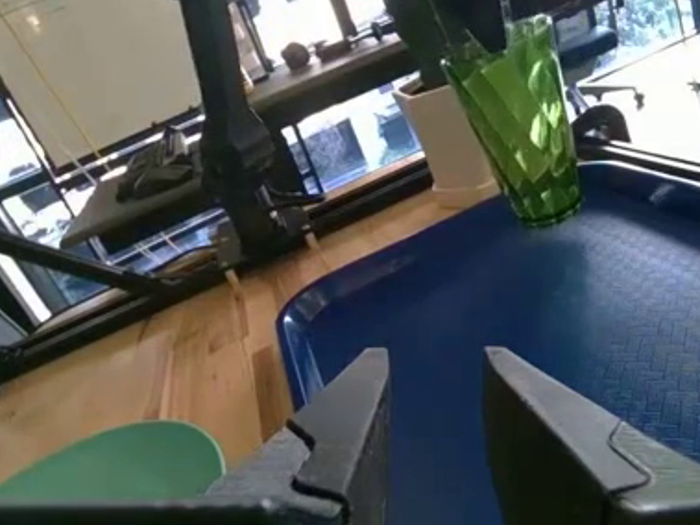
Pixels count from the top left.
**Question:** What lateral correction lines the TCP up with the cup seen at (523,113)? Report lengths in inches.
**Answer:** right by 4.2 in

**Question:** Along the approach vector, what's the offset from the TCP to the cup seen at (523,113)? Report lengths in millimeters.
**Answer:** around 410 mm

